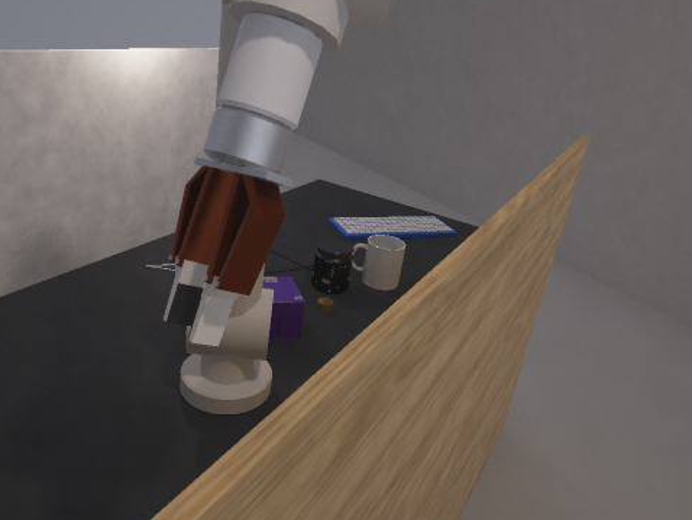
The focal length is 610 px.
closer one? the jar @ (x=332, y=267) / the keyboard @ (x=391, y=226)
The jar
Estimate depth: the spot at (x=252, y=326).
0.88 m
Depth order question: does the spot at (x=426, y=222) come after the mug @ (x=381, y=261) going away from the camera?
Yes
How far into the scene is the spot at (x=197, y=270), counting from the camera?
0.46 m
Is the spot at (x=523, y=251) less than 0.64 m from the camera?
No
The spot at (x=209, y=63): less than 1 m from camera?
No
